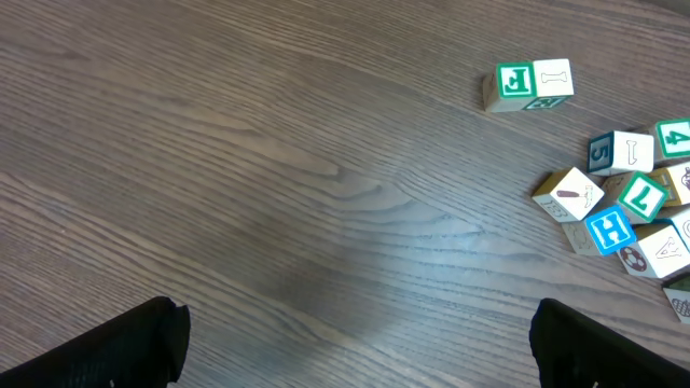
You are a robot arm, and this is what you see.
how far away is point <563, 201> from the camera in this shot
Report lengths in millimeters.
266 millimeters or so.
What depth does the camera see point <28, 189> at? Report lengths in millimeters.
About 304 millimeters from the camera.
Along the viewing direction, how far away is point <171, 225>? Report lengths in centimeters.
Point <171, 225> sits about 29.8 centimeters away.
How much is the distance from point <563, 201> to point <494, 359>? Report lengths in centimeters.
Somewhere around 13.7 centimeters.
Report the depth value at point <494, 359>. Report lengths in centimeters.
Point <494, 359> sits about 27.9 centimeters away.
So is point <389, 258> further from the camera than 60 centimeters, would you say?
No
